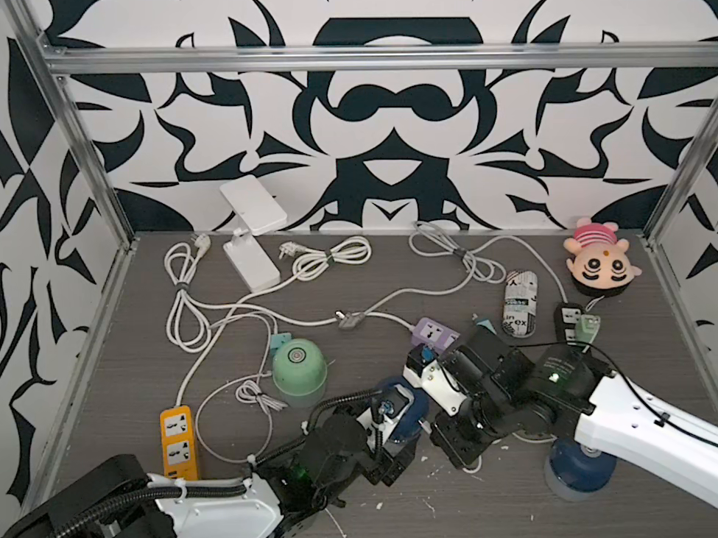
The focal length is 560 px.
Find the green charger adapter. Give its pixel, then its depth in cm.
(585, 327), 98.1 cm
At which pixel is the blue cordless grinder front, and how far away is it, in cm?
(575, 471), 80.2 cm
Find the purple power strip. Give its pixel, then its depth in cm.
(423, 326), 104.4 cm
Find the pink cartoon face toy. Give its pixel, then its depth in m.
(599, 263), 1.065 m
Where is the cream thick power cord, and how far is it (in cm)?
(349, 319), 104.9 cm
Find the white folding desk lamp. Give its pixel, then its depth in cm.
(257, 213), 91.0 cm
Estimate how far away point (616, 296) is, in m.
1.096
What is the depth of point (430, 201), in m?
1.209
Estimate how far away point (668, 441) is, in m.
0.472
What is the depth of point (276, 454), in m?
0.685
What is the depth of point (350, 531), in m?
0.840
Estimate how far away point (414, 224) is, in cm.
123.7
